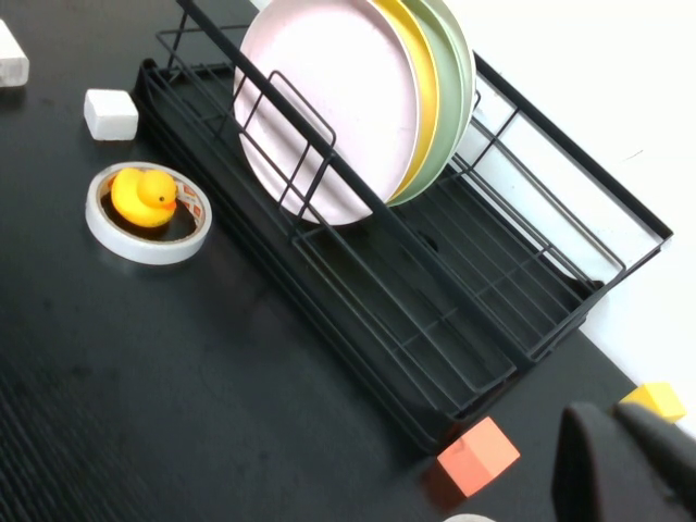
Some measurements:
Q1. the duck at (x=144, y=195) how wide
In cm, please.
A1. It's about 4.7 centimeters across.

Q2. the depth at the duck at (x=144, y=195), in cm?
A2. Roughly 49.9 centimeters.

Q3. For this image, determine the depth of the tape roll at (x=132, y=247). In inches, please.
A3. Roughly 19.0 inches from the viewpoint.

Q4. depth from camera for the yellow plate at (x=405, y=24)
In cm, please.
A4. About 49.8 centimeters.

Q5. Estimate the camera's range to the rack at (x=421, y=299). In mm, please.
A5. I'd say 591 millimeters.

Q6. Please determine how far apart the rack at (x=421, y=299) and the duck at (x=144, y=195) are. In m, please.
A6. The distance is about 0.252 meters.

